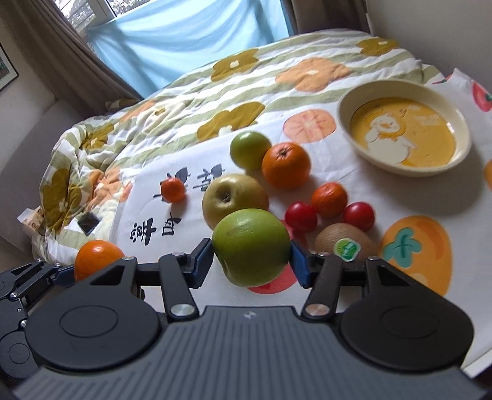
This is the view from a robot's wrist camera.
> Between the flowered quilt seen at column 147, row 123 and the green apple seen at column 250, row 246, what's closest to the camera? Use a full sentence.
Checking the flowered quilt seen at column 147, row 123 against the green apple seen at column 250, row 246, the one with less depth is the green apple.
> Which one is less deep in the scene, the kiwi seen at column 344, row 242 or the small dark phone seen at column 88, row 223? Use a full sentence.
In this photo, of the kiwi seen at column 344, row 242 and the small dark phone seen at column 88, row 223, the one closer to the camera is the kiwi.
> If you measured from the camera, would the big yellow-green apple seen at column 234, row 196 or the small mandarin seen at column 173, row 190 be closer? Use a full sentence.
In the comparison between the big yellow-green apple seen at column 234, row 196 and the small mandarin seen at column 173, row 190, the closer to the camera is the big yellow-green apple.
